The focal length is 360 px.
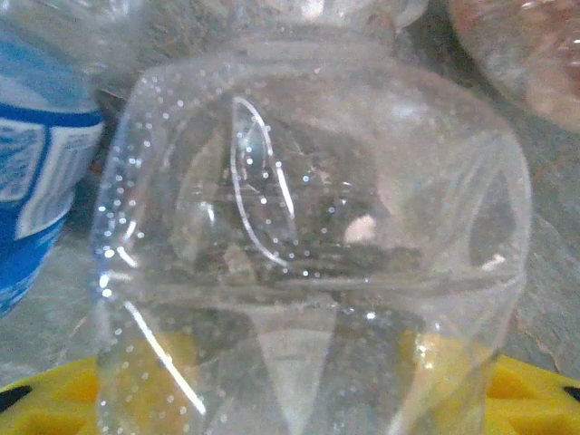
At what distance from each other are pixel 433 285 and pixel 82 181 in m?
0.104

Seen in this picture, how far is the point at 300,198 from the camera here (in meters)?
0.097

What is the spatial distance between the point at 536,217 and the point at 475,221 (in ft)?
0.064

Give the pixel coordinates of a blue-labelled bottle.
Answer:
[36,181]

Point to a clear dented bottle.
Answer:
(308, 245)

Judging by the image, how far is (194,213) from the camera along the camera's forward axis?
9.4 centimetres

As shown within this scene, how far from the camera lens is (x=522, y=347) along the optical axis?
0.405 ft

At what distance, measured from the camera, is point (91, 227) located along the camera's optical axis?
9.4 cm

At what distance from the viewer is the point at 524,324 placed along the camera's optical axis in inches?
4.76

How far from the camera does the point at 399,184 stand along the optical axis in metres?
0.101

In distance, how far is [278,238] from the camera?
9.8 centimetres

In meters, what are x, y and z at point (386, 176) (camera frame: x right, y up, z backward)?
(0.026, 0.011, -0.100)

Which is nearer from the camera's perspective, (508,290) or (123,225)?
(123,225)

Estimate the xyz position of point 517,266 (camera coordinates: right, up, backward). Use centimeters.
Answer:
(7.3, -1.7, -11.4)

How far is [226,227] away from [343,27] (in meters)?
0.059

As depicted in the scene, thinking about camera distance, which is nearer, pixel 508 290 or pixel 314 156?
pixel 314 156

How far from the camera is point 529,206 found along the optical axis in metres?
0.109

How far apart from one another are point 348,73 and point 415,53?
0.019m
